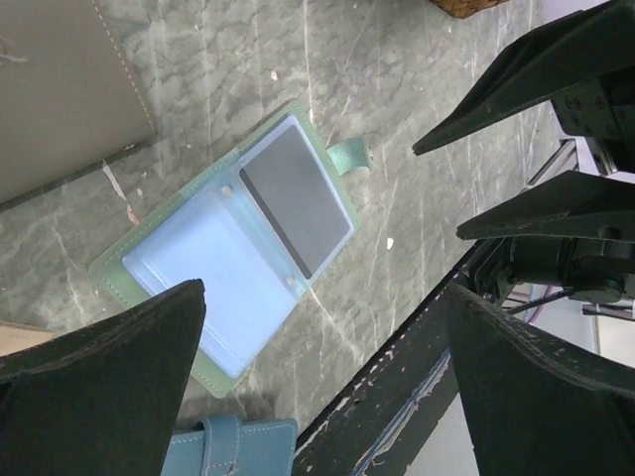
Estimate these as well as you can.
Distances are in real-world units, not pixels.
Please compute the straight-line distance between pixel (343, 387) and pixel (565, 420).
273 mm
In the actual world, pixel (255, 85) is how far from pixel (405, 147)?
152 mm
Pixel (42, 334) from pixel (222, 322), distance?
86 mm
